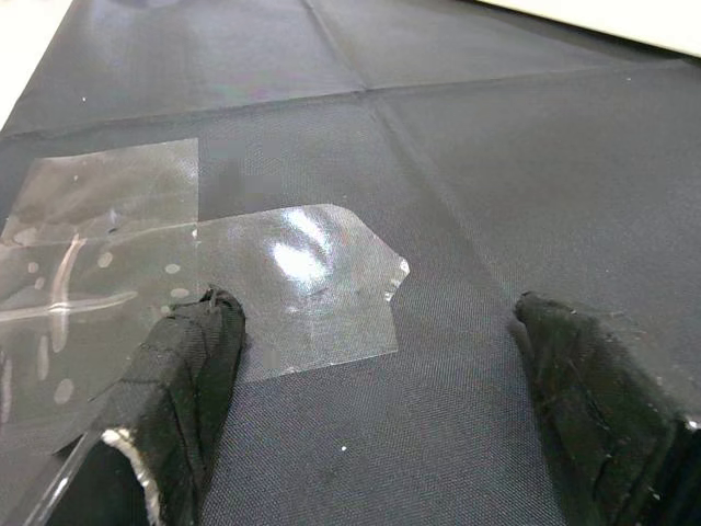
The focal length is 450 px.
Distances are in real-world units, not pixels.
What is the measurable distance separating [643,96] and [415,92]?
10.8cm

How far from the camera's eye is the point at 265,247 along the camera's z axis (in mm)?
132

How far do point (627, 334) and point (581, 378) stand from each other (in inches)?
0.42

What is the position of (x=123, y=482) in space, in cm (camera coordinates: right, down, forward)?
(-3.0, 2.9, 5.7)

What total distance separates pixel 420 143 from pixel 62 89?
176 mm

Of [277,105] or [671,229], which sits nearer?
[671,229]

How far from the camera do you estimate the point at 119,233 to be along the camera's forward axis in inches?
5.21

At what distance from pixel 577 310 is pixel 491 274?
0.05m

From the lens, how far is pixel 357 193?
156mm

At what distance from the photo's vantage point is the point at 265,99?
0.21 m

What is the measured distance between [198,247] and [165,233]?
0.041 feet

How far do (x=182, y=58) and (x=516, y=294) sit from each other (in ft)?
0.71

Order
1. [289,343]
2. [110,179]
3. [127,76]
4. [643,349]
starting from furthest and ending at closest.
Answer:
[127,76]
[110,179]
[289,343]
[643,349]

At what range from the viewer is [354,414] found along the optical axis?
98mm

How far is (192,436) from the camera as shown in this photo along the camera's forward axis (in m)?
0.07

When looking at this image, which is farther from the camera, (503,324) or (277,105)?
(277,105)

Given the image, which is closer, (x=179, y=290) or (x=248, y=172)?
(x=179, y=290)

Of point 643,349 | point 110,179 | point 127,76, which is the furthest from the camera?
point 127,76

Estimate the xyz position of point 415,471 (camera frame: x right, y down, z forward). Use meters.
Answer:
(0.012, 0.042, 0.089)

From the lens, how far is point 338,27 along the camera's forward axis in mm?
272

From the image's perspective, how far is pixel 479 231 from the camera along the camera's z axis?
142 millimetres

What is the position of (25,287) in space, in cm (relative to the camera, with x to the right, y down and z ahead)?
(-8.7, 0.7, 11.6)

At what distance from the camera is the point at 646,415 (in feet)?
0.20
